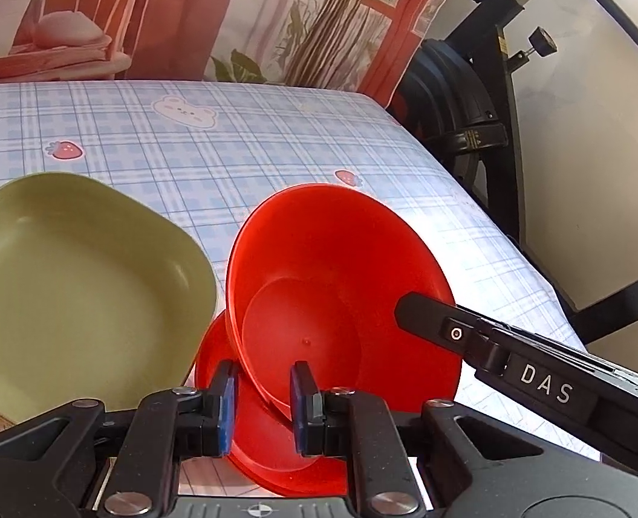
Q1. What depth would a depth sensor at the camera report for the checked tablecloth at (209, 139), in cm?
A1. 37.7 centimetres.

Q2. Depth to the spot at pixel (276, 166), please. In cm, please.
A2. 38.9 centimetres.

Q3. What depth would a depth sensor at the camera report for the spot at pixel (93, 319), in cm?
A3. 21.9 centimetres.

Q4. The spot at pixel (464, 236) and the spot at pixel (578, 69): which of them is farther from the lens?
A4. The spot at pixel (578, 69).

